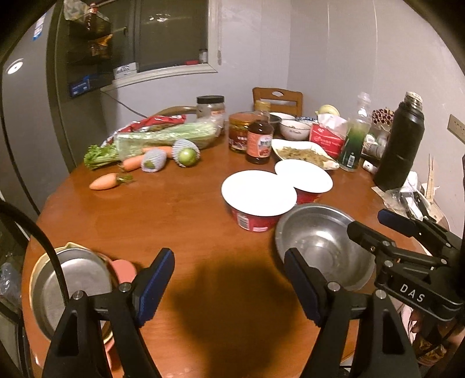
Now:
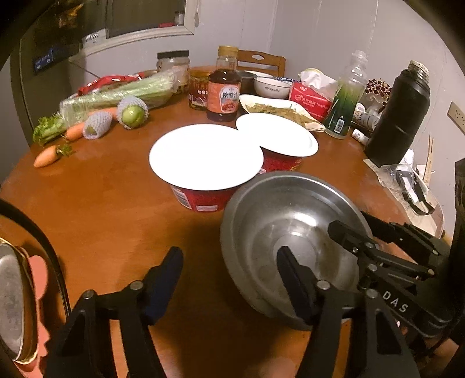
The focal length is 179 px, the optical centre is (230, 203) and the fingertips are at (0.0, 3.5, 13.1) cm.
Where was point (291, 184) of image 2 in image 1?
[315, 212]
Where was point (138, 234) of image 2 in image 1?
[209, 248]
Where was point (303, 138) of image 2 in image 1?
[322, 178]
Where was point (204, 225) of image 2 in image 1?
[257, 242]
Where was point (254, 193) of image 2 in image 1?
[291, 219]
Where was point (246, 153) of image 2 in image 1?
[285, 192]
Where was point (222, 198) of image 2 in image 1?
[271, 222]
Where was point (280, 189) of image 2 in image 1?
[307, 215]
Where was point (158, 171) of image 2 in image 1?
[232, 204]
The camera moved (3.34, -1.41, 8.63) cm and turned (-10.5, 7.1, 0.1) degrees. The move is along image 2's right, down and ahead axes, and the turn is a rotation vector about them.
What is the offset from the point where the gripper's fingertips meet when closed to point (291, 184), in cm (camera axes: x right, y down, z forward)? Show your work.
Same point in image 1: (315, 212)
Lens distortion: small
With the camera's turn undone = (315, 212) rotated by (10.5, -7.1, -0.1) degrees = (290, 179)
Disparity in y = 179 - 184 = -5 px, too small to triangulate
Depth ~ 17.4 cm
Right of the camera ~ 6.2 cm
Down from the camera ~ -1.9 cm
From the fingertips = (right, down, depth) - fingertips = (6.2, -1.9, 17.4) - (0.0, 3.5, 13.1) = (6.2, -5.4, 4.3) cm
Between the fingers? no
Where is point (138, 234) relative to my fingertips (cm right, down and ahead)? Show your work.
Same point in image 1: (209, 248)
Lens distortion: too large to triangulate
Depth ~ 15.9 cm
Right of the camera ~ -9.2 cm
Down from the camera ~ 3.1 cm
From the fingertips = (right, down, depth) - fingertips = (-9.2, 3.1, 15.9) - (0.0, 3.5, 13.1) = (-9.2, -0.4, 2.8) cm
Between the fingers? no
